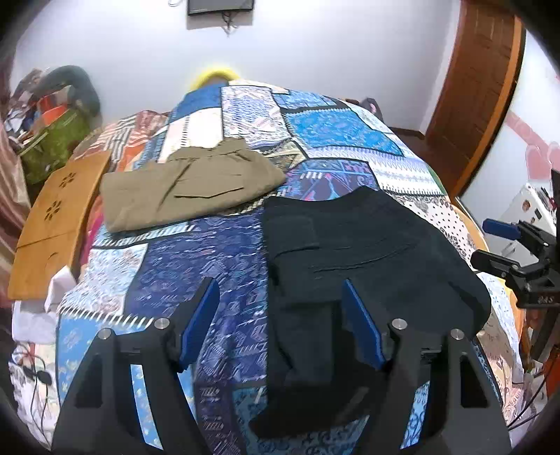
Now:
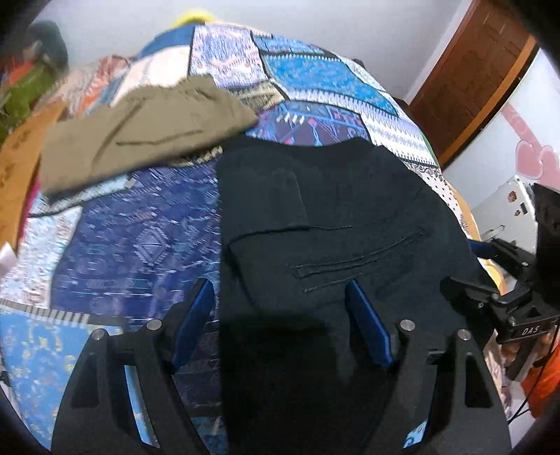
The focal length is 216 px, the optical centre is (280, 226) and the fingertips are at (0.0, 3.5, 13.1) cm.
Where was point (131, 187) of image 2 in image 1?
[191, 231]
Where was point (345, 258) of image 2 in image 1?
[350, 270]
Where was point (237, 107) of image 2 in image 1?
[269, 167]
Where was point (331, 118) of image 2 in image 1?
[343, 170]
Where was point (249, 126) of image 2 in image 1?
[280, 183]
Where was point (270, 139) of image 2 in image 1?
[297, 194]
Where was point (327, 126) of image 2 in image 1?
[340, 178]
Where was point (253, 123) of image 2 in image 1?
[283, 181]
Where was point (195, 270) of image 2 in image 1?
[248, 288]
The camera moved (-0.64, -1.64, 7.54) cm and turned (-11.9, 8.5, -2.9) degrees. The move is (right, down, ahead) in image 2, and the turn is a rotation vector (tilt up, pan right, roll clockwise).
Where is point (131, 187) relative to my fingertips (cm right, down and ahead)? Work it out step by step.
Match in image 1: (191, 231)
Lens distortion: too large to triangulate
Depth by eye: about 19.7 cm
Right of the camera: about -16.7 cm
Down from the camera: about -4.4 cm
Offset = (right, down, depth) - fingertips = (-16.7, -4.4, 19.7) - (0.0, 3.5, 13.1) = (-16.7, -7.9, 6.6) cm
Between the fingers? no
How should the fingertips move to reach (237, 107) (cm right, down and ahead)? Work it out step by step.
Match in image 1: (269, 167)
Lens distortion: too large to triangulate
Depth by eye: about 24.9 cm
Right of the camera: about -5.7 cm
Down from the camera: about -15.6 cm
Offset = (right, down, depth) - fingertips = (-5.7, -15.6, 24.9) - (0.0, 3.5, 13.1) = (-5.7, -19.1, 11.8) cm
Between the fingers? no
